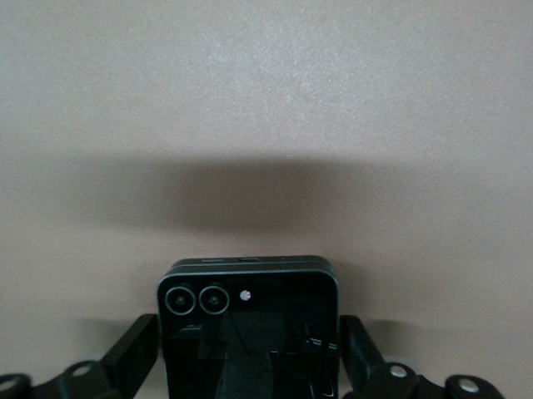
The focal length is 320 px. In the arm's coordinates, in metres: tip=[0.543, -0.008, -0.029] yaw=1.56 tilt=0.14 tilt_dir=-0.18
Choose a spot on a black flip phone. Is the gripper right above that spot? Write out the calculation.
Black flip phone: pixel (249, 324)
Where the gripper would land: (248, 324)
Gap right in the image ≈ 0.004 m
Gap up in the image ≈ 0.020 m
Image right, in the arm's axes = (cos(yaw), sin(yaw)) = (cos(1.56), sin(1.56)) = (0.011, 1.000)
Image up, in the arm's axes = (-sin(yaw), cos(yaw)) = (-1.000, 0.011)
Move = gap right · image right + gap up · image up = 0.004 · (0.011, 1.000) + 0.020 · (-1.000, 0.011) = (-0.020, 0.004) m
Goal = tip + move = (0.543, -0.008) + (-0.020, 0.004) = (0.523, -0.004) m
Distance to move = √((-0.020)² + 0.004²) = 0.02040 m
Lined up (within 0.02 m)? 0.02040 ≥ 0.02, so no
